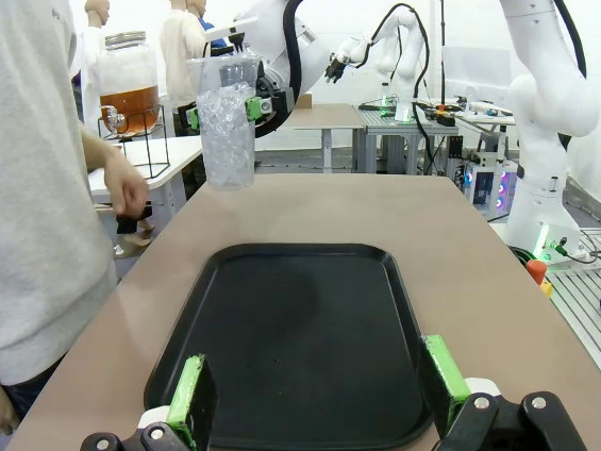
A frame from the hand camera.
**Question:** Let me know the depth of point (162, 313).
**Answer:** 45.1 cm

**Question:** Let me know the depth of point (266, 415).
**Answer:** 31.1 cm

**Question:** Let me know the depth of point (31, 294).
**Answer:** 38.8 cm

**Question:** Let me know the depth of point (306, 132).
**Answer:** 437.4 cm

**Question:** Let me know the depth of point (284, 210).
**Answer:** 72.6 cm

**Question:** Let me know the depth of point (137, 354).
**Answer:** 38.1 cm

